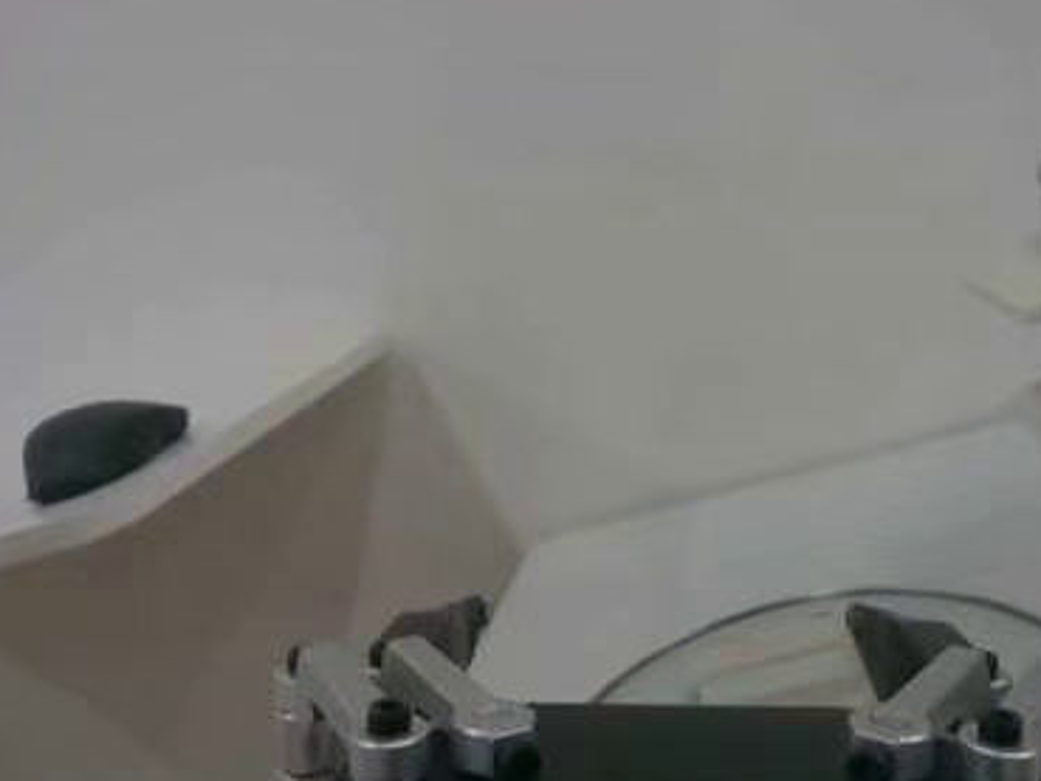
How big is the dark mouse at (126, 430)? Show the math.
Real size ≈ 9.1 cm
Endpoints: (27, 470), (182, 408)
Size in pixels = √((182 − 27)² + (470 − 408)²) = 167 px
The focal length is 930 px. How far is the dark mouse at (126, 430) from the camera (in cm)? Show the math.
Depth = focal length × real size ÷ size in pixels = 930 × 9.1 ÷ 167 = 50.7 cm
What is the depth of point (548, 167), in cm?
70.2
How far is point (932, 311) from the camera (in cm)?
69.0
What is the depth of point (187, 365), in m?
0.803
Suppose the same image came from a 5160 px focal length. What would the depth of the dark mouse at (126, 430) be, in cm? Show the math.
Depth = focal length × real size ÷ size in pixels = 5160 × 9.1 ÷ 167 = 281.2 cm
